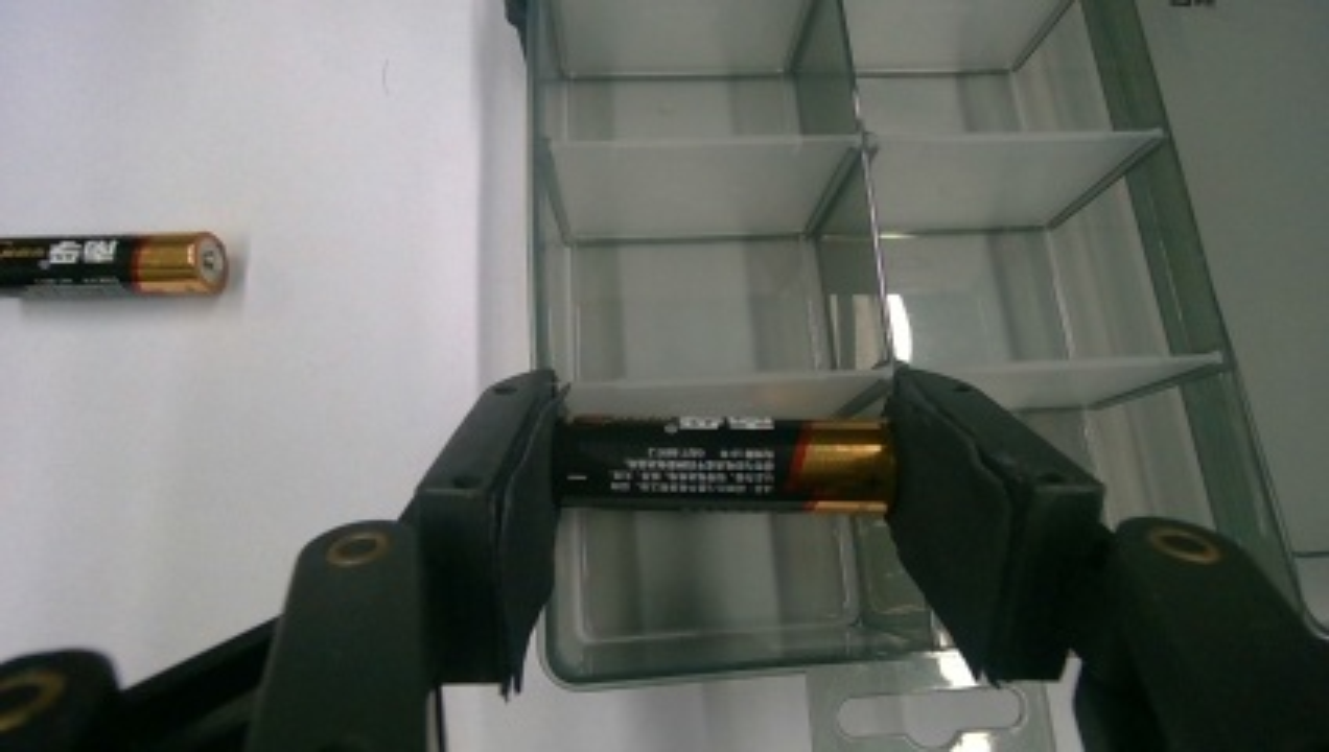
**Question:** Could you tell me how long the battery at (x=634, y=462) is in the real world in centimetres? Leave out the unit.
**Answer:** 4.2

**Question:** To pick up the battery at (x=634, y=462), how wide is it across in centimetres? Leave out the unit.
**Answer:** 1.1

**Question:** What's the depth to the battery at (x=634, y=462) in centimetres? Leave out the unit.
**Answer:** 8.3

